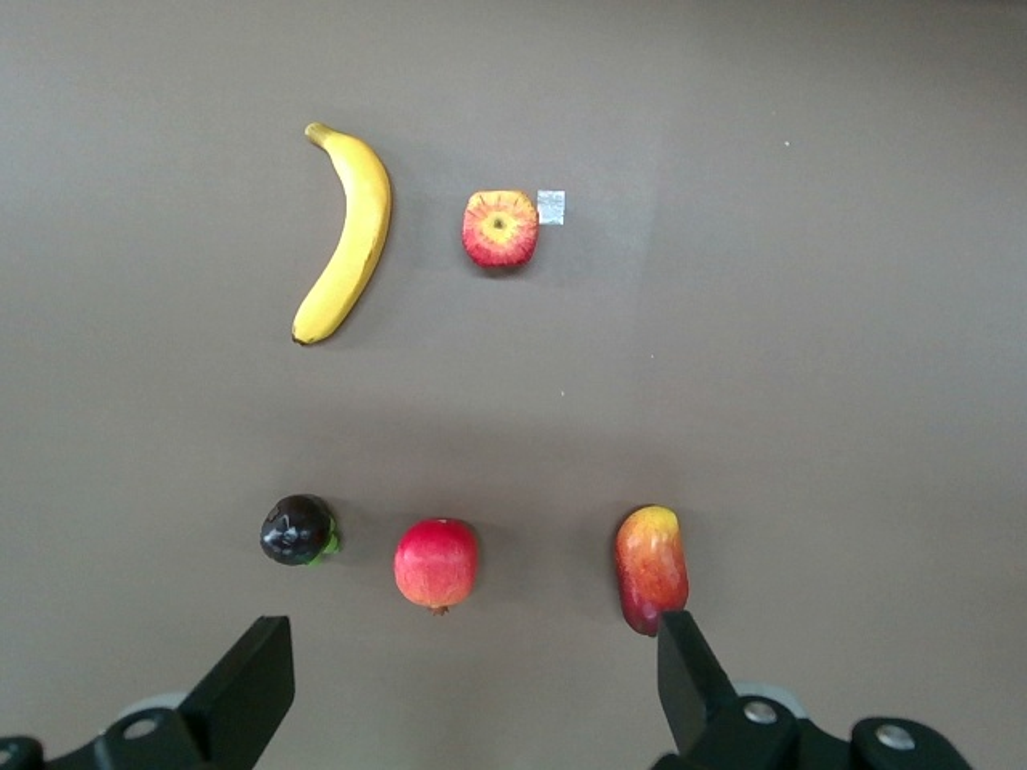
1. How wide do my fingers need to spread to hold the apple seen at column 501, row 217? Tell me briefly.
61 millimeters wide.
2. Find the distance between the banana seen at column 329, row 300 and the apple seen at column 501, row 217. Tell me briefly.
Estimated: 167 millimeters.
